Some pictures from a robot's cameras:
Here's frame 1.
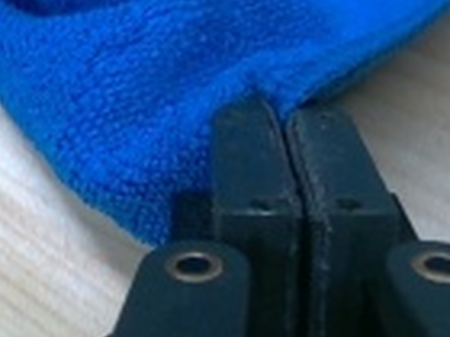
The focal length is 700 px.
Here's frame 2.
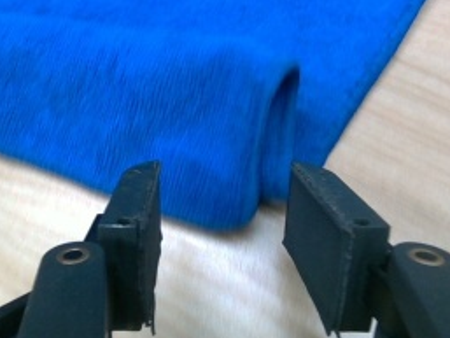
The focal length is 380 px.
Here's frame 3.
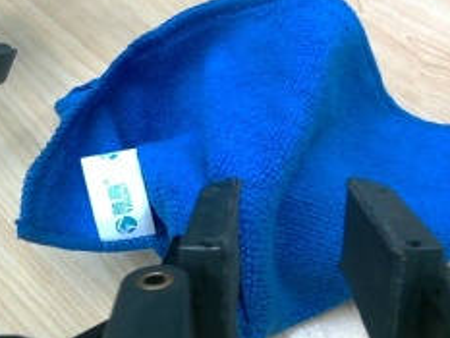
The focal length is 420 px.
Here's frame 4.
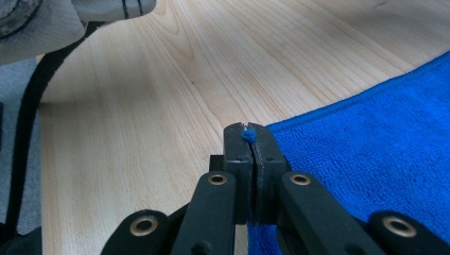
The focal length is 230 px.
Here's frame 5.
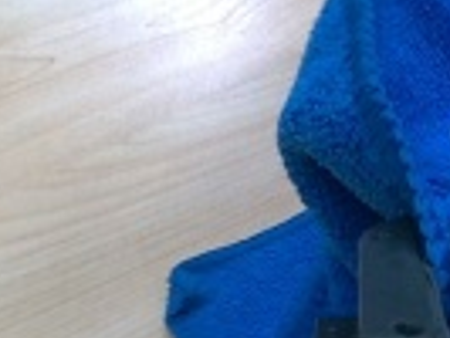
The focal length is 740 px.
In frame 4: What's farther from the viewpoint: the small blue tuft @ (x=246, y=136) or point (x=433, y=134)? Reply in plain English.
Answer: It would be point (x=433, y=134).
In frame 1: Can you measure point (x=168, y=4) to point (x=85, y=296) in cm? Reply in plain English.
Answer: Roughly 5.8 centimeters.
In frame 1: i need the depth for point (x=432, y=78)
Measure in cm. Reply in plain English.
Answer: Around 14.7 centimeters.
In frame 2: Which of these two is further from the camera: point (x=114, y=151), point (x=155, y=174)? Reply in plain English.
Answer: The more distant is point (x=114, y=151).
